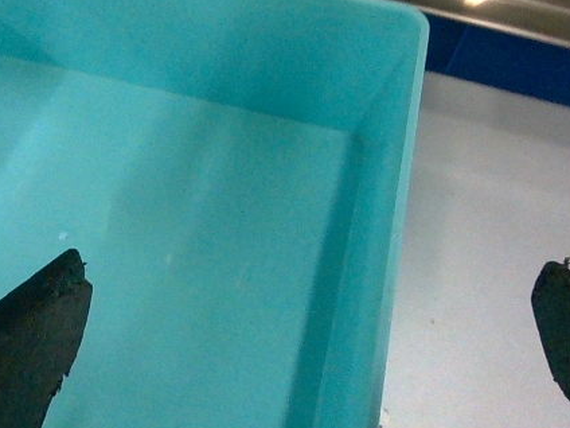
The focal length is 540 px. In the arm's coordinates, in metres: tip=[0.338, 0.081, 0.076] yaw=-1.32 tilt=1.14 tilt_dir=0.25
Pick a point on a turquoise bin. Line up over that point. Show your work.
Turquoise bin: pixel (38, 96)
Where the gripper would land: (278, 420)
Error right in the picture ≈ -0.154 m
Error up in the picture ≈ 0.182 m
Picture right, in the arm's axes = (cos(yaw), sin(yaw)) = (cos(-1.32), sin(-1.32)) = (0.248, -0.969)
Picture up, in the arm's axes = (-sin(yaw), cos(yaw)) = (0.969, 0.248)
Move = error right × picture right + error up × picture up = -0.154 × (0.248, -0.969) + 0.182 × (0.969, 0.248) = (0.138, 0.194) m
Goal = tip + move = (0.338, 0.081) + (0.138, 0.194) = (0.476, 0.275) m
Distance to move = √(0.138² + 0.194²) = 0.238 m
Lined up before the move (within 0.02 m)? 0.238 ≥ 0.02, so no
